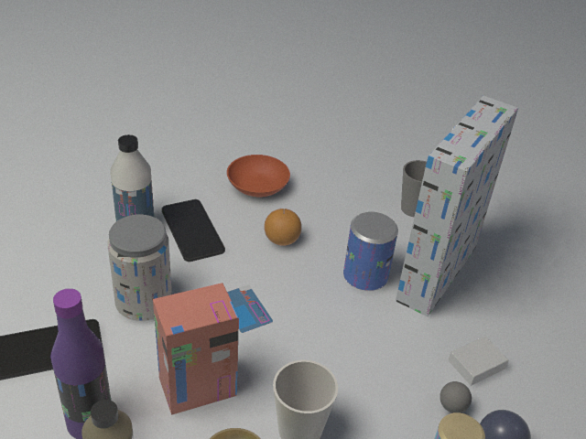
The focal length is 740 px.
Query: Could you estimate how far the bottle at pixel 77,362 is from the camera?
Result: Relative to the camera, the bottle at pixel 77,362 sits at a depth of 849 millimetres.
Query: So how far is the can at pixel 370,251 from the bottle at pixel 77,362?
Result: As the crow flies, the can at pixel 370,251 to the bottle at pixel 77,362 is 468 millimetres.
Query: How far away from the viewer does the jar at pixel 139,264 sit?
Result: The depth of the jar at pixel 139,264 is 1020 millimetres.
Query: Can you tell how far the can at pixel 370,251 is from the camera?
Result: As far as I can tell, the can at pixel 370,251 is 1119 millimetres from the camera.
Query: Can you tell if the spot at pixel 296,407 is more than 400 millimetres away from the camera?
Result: Yes.
